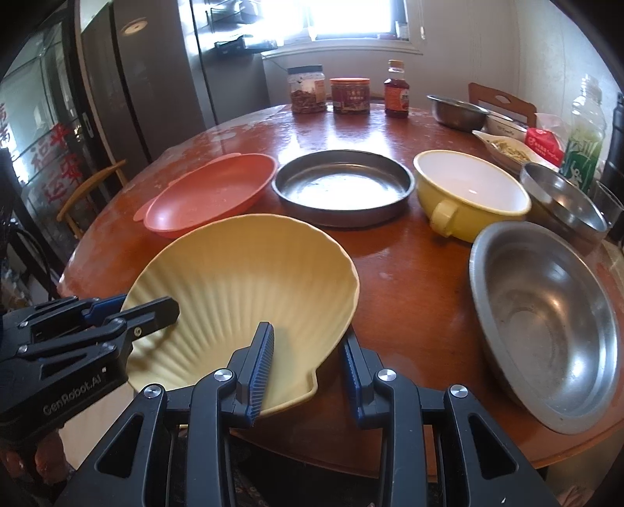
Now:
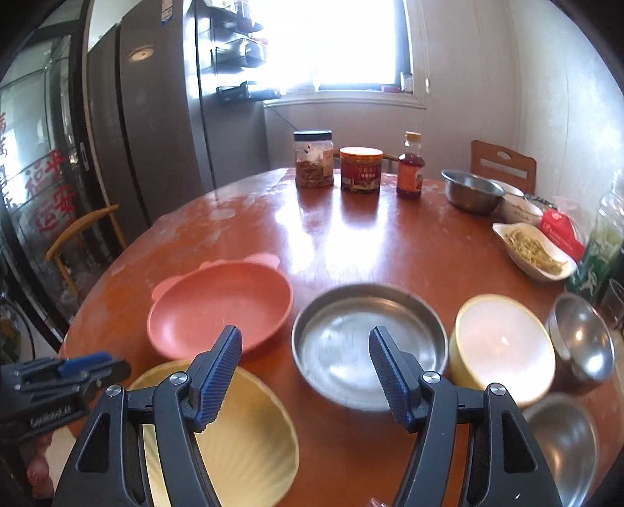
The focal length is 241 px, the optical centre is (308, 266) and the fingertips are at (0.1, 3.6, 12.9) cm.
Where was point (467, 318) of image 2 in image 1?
[429, 160]
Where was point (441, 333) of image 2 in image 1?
[408, 176]
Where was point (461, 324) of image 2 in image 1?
[423, 162]
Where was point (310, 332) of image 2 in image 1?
[291, 184]
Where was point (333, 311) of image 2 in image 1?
[312, 172]
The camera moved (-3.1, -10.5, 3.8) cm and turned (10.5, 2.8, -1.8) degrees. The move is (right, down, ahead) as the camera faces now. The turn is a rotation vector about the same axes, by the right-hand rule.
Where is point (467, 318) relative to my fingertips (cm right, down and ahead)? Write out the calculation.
Same point in image 1: (429, 160)
Lens distortion: too large to triangulate
Depth by eye: about 17.5 cm
Right of the camera: about 14.0 cm
Down from the camera: about 4.5 cm
Offset = (right, down, depth) - fingertips = (14.0, 4.5, 17.5) - (0.1, 3.6, 12.9) = (13.9, 0.9, 4.6) cm
If I closed now, would that point be between the fingertips? no
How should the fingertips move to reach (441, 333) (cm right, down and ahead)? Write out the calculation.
Same point in image 1: (408, 176)
Lens distortion: too large to triangulate
Depth by eye: about 18.8 cm
Right of the camera: about 12.1 cm
Down from the camera: about 6.0 cm
Offset = (right, down, depth) - fingertips = (12.1, 6.0, 18.8) - (0.1, 3.6, 12.9) = (12.0, 2.4, 5.9) cm
If I closed now, would that point be between the fingertips? no
